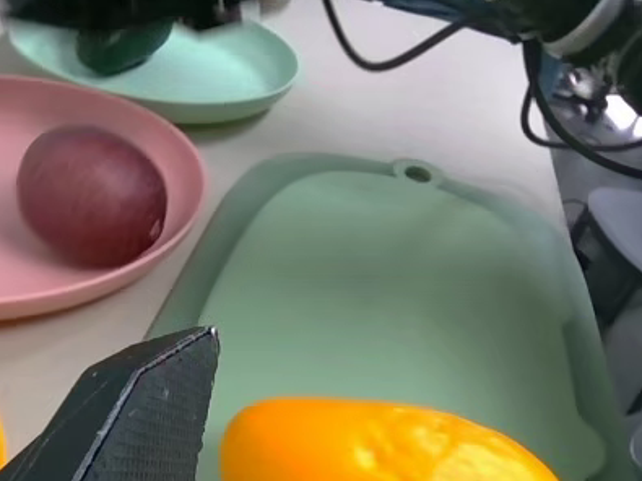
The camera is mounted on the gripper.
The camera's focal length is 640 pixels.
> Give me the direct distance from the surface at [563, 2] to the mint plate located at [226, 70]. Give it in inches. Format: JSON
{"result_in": 10.6}
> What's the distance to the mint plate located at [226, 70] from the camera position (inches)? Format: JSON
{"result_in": 19.7}
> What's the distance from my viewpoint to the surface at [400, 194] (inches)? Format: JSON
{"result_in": 15.6}
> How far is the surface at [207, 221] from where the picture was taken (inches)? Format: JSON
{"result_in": 13.4}
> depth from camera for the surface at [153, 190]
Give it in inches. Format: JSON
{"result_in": 11.5}
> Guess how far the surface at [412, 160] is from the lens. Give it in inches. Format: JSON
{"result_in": 17.2}
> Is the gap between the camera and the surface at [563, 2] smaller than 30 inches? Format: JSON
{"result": true}
